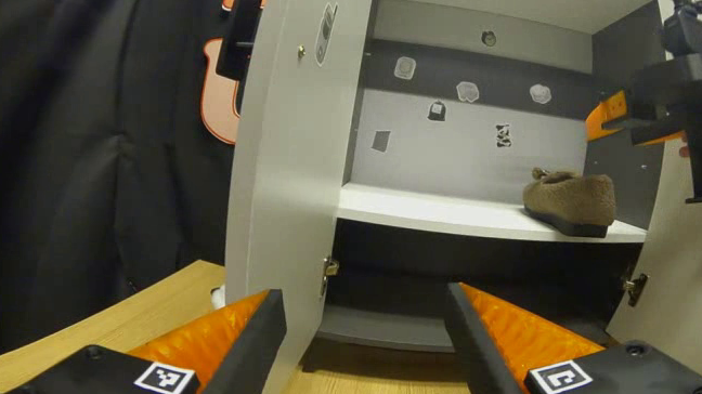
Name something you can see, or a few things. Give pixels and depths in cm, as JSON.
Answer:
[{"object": "cabinet door", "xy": [307, 97], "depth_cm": 25.2}]

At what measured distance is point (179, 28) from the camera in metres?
0.965

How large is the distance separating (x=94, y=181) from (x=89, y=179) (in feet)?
0.074

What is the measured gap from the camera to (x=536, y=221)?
489 millimetres

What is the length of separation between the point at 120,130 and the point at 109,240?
1.349 ft

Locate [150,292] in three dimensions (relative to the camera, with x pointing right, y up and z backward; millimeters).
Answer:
(-458, -274, -684)

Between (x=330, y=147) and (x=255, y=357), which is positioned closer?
(x=255, y=357)

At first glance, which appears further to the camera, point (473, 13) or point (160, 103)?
point (160, 103)

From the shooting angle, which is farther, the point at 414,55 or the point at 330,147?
the point at 414,55

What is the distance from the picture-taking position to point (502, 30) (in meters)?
0.656

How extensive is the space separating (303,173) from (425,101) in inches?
21.16

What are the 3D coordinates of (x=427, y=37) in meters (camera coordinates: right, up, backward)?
(0.173, 0.404, -0.690)

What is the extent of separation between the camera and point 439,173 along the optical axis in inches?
30.46

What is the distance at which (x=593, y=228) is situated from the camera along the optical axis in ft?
1.217

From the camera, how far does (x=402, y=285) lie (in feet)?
2.316

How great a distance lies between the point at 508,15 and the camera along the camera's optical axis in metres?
0.642

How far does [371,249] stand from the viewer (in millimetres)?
764

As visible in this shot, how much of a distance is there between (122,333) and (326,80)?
0.625 m
